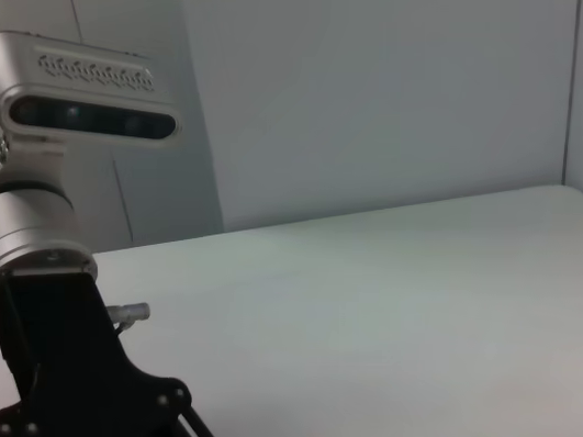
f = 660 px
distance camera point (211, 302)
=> Approximately 64 cm.
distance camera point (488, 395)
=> Approximately 48 cm.
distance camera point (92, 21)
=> Approximately 99 cm.
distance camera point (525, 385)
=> Approximately 48 cm.
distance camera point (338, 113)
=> Approximately 73 cm.
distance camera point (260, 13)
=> Approximately 67 cm.
